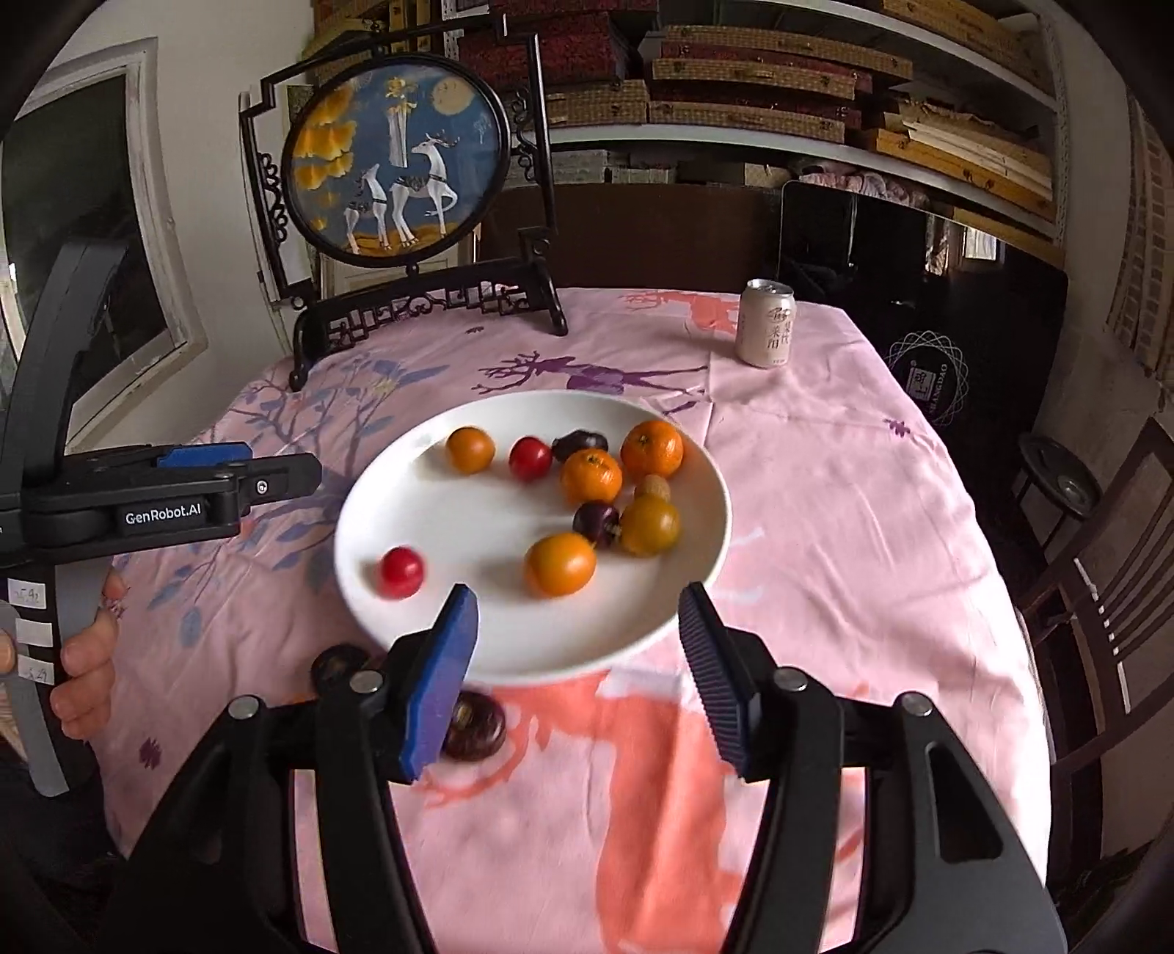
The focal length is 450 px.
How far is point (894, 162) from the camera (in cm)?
76.5
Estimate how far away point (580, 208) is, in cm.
109.7
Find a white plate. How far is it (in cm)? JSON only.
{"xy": [471, 539], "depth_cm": 29.9}
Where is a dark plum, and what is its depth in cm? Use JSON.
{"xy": [596, 523], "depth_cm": 27.3}
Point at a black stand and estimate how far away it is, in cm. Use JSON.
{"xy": [400, 169], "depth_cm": 44.7}
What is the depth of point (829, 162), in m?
0.88
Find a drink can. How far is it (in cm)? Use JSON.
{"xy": [765, 323], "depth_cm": 43.9}
